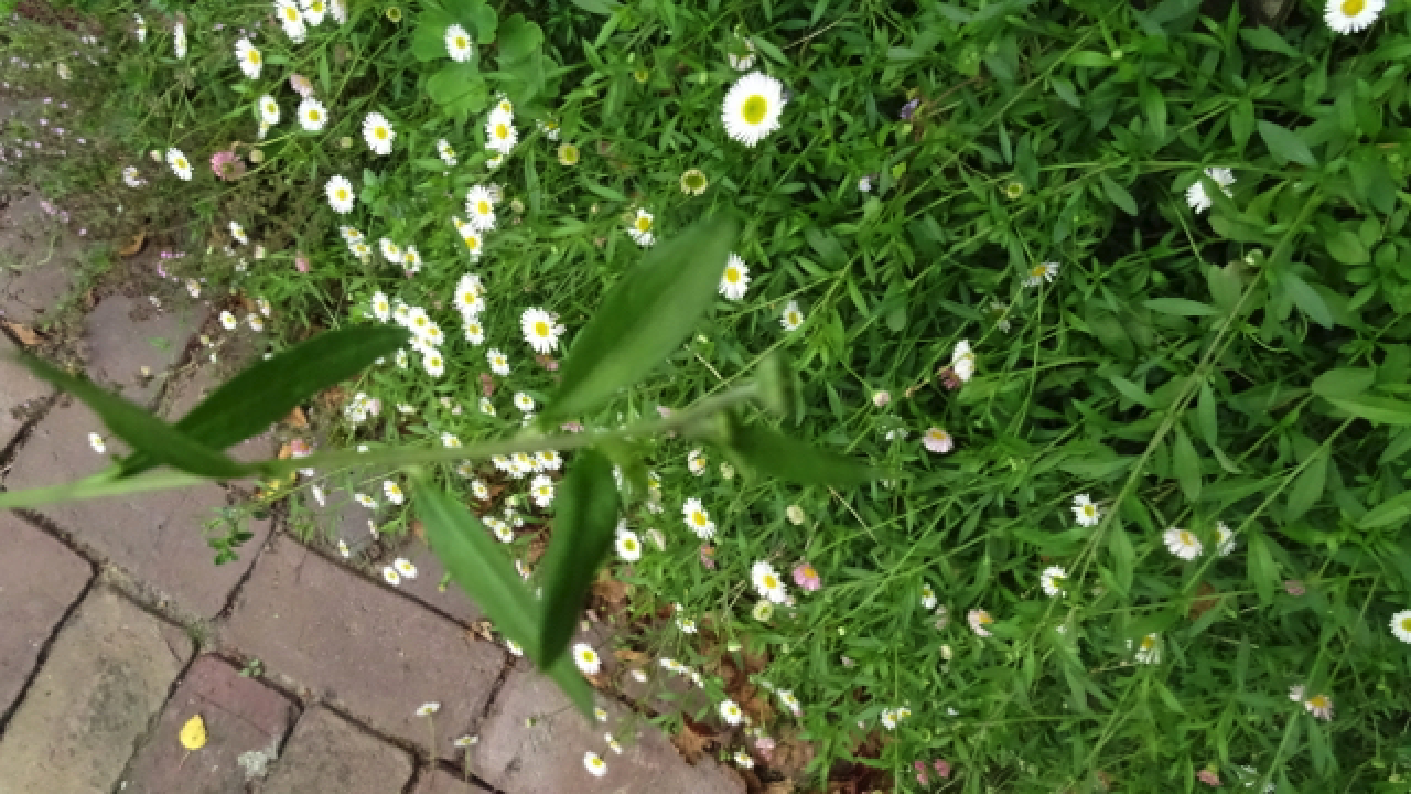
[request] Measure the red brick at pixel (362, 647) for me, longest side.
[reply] ~19.0cm
